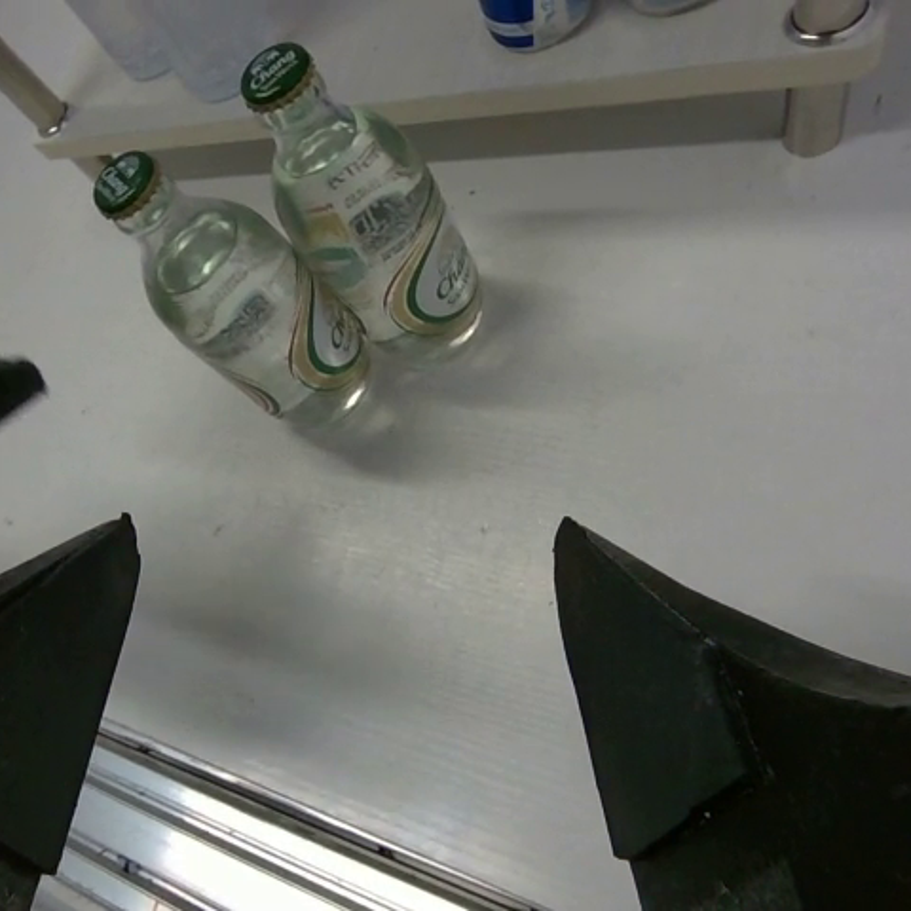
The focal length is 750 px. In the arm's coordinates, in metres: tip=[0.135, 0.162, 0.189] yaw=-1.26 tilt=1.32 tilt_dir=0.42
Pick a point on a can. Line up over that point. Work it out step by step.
Can: pixel (515, 29)
Spot straight below the gripper: (548, 668)
Error right in the image ≈ 0.028 m (as if seen from straight overhead; perspective puts the point's pixel left of the landing spot)
Error up in the image ≈ 0.274 m
Image right, in the arm's axes = (cos(yaw), sin(yaw)) = (cos(-1.26), sin(-1.26)) = (0.306, -0.952)
Image up, in the arm's axes = (-sin(yaw), cos(yaw)) = (0.952, 0.306)
Move = error right × image right + error up × image up = 0.028 × (0.306, -0.952) + 0.274 × (0.952, 0.306) = (0.269, 0.057) m
Goal = tip + move = (0.135, 0.162) + (0.269, 0.057) = (0.404, 0.219) m
Distance to move = √(0.269² + 0.057²) = 0.275 m
Lined up before moving (within 0.02 m)? 0.275 ≥ 0.02, so no
